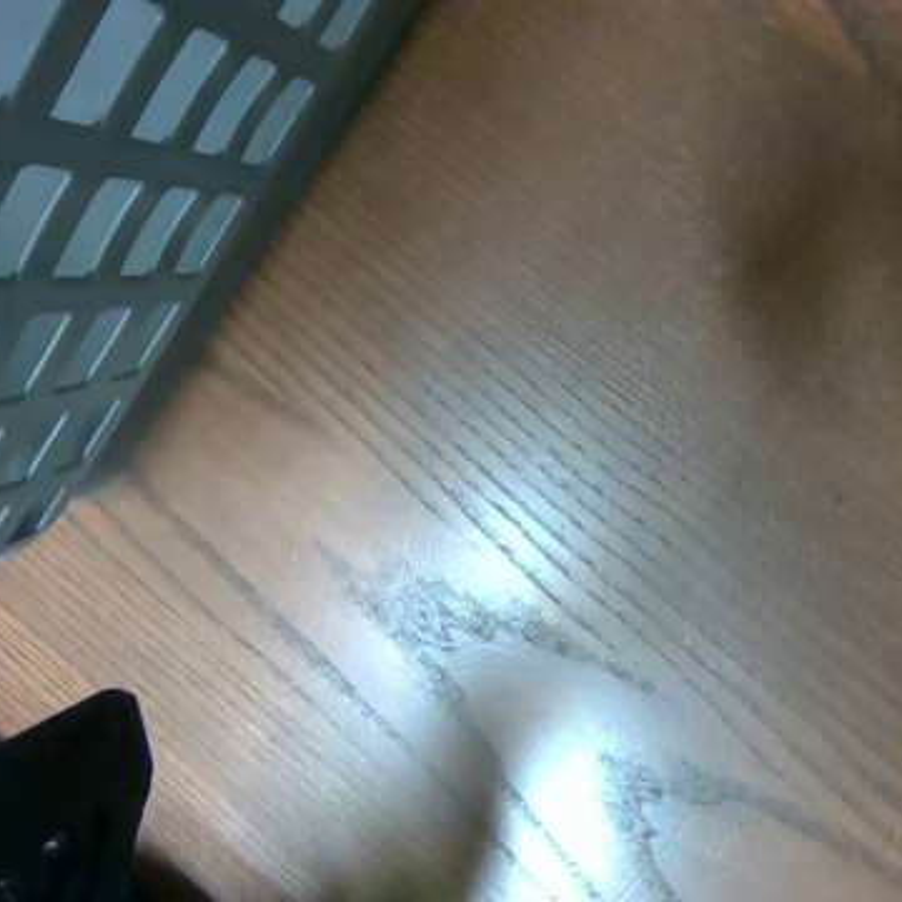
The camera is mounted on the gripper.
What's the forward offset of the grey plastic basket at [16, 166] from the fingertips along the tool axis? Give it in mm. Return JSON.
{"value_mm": 81}
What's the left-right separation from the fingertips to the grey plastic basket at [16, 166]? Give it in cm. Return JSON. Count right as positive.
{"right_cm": -9.1}
